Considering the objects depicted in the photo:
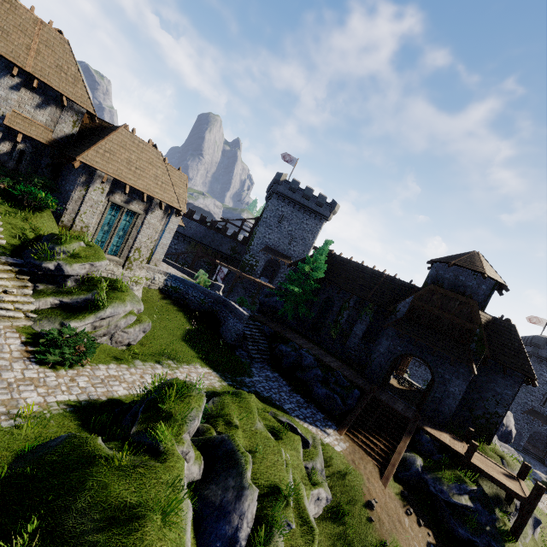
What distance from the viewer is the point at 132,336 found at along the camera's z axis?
14.1 m

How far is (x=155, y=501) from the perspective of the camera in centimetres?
568

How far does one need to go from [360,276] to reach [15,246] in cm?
2575

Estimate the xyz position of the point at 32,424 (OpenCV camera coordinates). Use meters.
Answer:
(-6.40, 4.00, 7.25)

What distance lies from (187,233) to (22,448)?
132 ft

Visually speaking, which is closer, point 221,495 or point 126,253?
point 221,495

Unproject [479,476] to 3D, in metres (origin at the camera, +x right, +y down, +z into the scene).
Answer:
(13.09, 12.87, 17.34)

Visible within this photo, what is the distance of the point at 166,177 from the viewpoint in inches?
791

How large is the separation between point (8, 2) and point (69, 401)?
20.3 metres

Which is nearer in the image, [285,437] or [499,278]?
[285,437]

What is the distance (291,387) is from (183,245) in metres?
33.3

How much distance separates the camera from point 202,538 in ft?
24.9

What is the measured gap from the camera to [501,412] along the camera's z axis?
1962 cm

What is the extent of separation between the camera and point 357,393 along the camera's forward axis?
1895 centimetres

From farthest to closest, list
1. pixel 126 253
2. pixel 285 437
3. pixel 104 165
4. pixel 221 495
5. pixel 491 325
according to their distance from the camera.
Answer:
pixel 491 325
pixel 126 253
pixel 104 165
pixel 285 437
pixel 221 495

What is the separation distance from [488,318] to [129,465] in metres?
26.0

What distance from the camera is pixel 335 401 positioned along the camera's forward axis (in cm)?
1823

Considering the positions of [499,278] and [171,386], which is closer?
[171,386]

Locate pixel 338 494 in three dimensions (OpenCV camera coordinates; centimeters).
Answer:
(295, 1012, 1252)

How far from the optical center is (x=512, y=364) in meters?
19.6

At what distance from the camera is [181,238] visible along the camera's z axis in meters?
45.0

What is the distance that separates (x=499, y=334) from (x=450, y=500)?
13.0 meters

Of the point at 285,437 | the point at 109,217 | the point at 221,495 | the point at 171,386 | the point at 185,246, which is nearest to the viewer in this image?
the point at 221,495
